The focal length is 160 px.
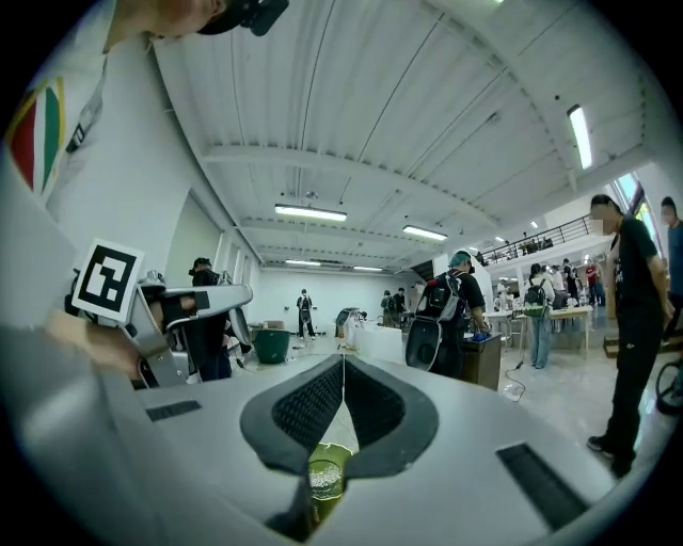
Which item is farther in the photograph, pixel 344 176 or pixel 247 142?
pixel 344 176

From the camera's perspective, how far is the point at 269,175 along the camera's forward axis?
202.6 centimetres

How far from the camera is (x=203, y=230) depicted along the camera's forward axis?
224.6 centimetres

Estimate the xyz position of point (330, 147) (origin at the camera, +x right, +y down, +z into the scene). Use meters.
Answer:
(-0.165, -1.544, 1.658)

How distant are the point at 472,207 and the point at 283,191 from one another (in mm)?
3504

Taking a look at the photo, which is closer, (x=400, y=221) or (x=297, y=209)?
(x=297, y=209)

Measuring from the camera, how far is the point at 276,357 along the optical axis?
8.906ft

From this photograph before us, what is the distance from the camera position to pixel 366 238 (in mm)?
3969

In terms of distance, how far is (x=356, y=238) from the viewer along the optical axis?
12.796 ft

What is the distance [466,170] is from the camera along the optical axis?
5.752ft

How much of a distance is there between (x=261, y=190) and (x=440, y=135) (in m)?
2.651

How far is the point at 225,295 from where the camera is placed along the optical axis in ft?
0.521

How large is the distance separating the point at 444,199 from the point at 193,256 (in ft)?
13.864

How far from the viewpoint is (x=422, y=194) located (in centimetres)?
222.0

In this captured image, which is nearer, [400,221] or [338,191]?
[338,191]

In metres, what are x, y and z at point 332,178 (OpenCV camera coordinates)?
(-0.170, -1.430, 2.186)

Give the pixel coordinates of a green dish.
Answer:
[326, 470]

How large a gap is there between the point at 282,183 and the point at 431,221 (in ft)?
10.185
